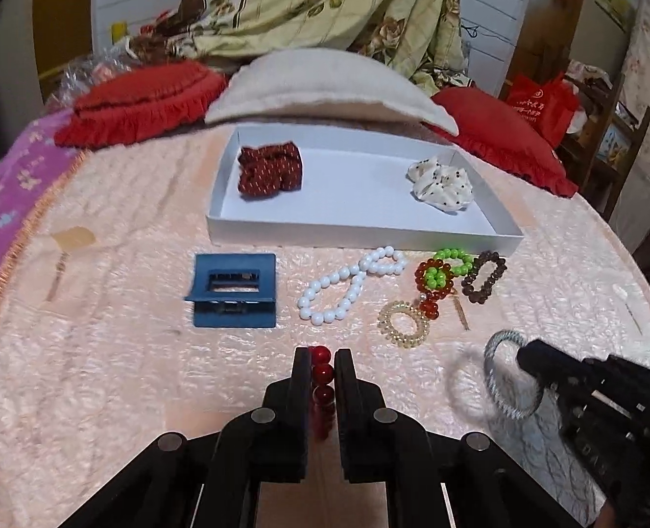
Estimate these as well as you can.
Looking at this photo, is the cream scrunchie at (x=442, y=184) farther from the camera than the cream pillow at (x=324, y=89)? No.
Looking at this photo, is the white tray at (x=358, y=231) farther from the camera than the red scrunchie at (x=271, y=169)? No.
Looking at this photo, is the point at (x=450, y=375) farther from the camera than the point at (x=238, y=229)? No.
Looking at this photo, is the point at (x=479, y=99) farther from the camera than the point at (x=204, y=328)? Yes.
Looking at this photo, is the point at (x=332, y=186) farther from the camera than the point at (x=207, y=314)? Yes.
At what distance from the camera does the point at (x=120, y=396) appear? 15 centimeters.
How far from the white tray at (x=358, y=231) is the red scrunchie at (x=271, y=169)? 12 centimeters.
